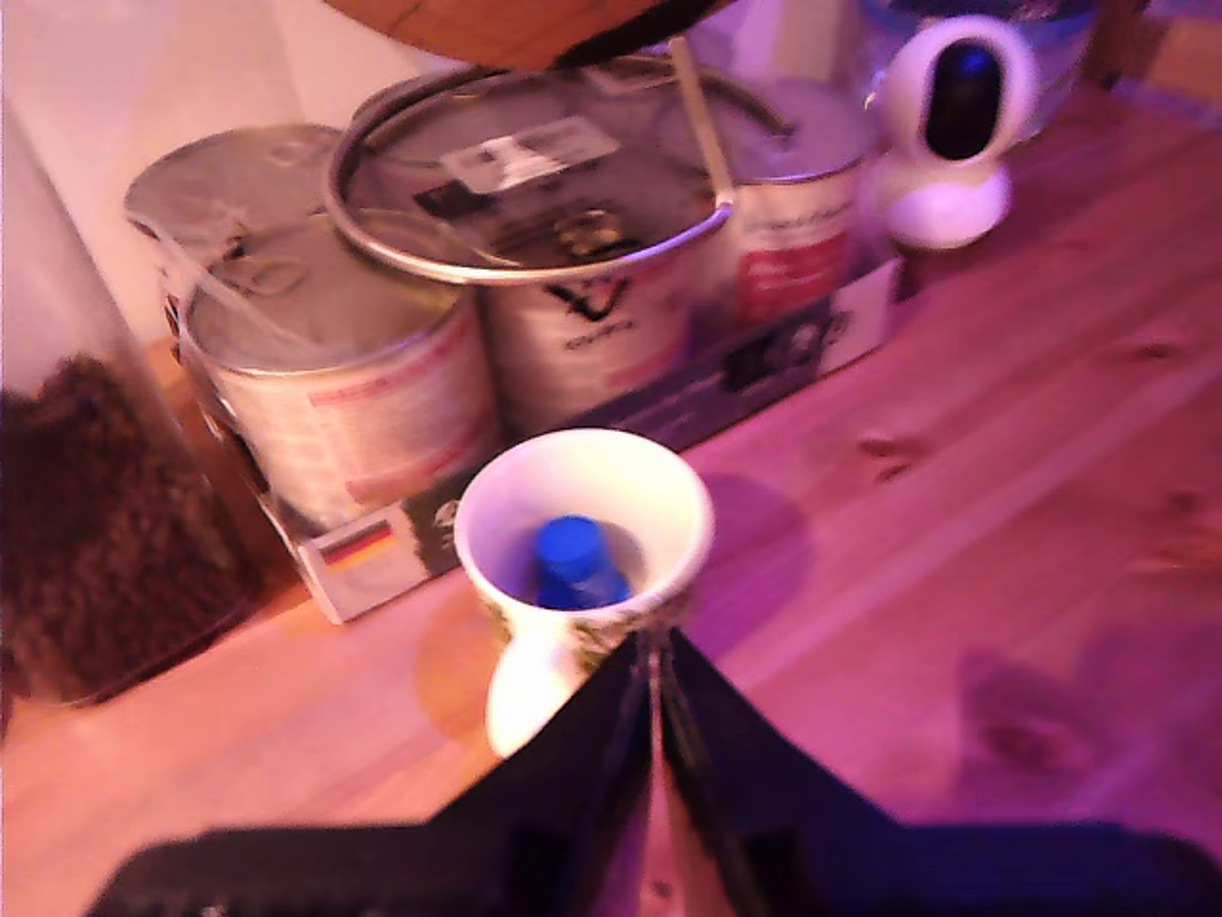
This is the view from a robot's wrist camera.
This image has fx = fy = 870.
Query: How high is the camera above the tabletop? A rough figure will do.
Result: 30 cm.
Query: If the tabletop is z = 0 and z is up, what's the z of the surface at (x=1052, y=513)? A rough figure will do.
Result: 0 cm.
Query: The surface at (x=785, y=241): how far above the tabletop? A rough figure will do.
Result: 9 cm.
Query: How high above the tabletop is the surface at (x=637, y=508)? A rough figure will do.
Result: 5 cm.
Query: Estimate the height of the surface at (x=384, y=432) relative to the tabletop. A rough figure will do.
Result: 9 cm.
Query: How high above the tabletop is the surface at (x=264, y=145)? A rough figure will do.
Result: 12 cm.
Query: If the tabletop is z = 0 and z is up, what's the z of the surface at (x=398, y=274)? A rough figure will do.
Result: 12 cm.
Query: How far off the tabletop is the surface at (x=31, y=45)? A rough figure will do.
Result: 16 cm.
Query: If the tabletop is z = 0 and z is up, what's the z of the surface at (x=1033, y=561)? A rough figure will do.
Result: 0 cm.
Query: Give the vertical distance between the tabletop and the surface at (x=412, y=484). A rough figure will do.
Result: 6 cm.
